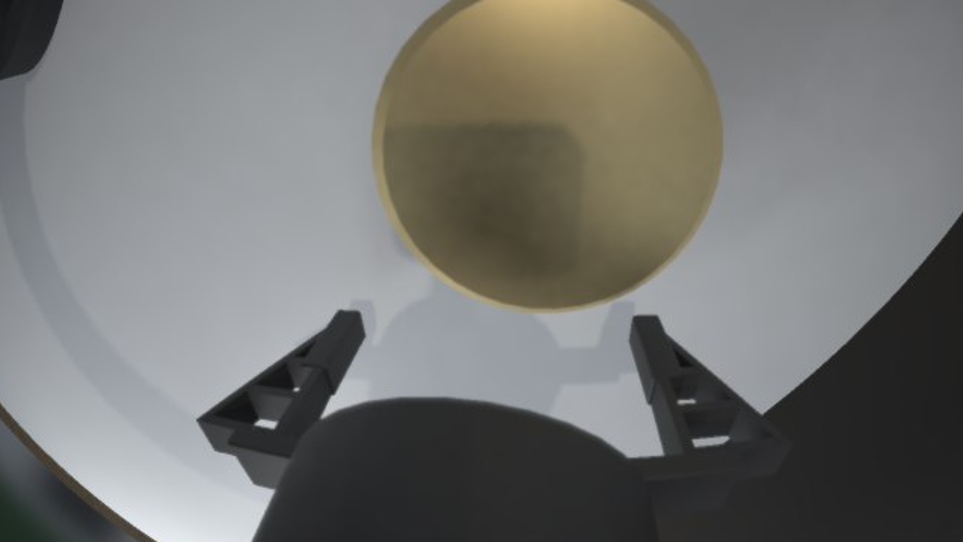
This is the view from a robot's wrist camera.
What two moves in the plane normal to the approach direction would put the TCP in line with the can?
right by 15 mm; up by 59 mm

do i go right to grab point column 332, row 295? Answer yes or no.
no

Say how the jaws should travel, in their own frame, to arrive at point column 181, row 203.
left by 122 mm; up by 41 mm; forward by 13 mm

How far do you have to raise or lower the gripper, in its own frame, to point straight at point column 332, row 295?
up by 1 mm

What's the range from the camera to the can?
about 91 mm

